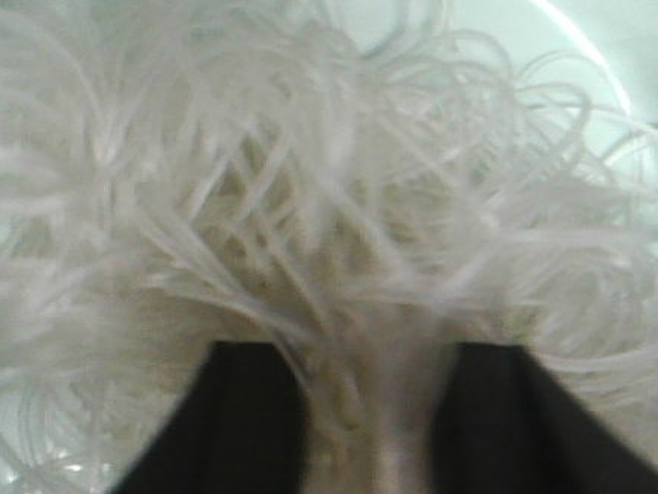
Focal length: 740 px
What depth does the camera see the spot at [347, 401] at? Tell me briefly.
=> Somewhere near 11.2 cm.
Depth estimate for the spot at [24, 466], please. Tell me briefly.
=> The spot at [24, 466] sits about 14.2 cm away.
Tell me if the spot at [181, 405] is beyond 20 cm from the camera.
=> no
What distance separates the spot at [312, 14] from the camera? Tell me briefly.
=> Roughly 14.7 cm from the viewpoint.
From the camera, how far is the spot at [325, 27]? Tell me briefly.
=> Roughly 14.1 cm from the viewpoint.
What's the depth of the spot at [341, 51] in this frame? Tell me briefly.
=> 13.7 cm from the camera.
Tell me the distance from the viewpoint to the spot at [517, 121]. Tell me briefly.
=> It's 14.9 cm away.
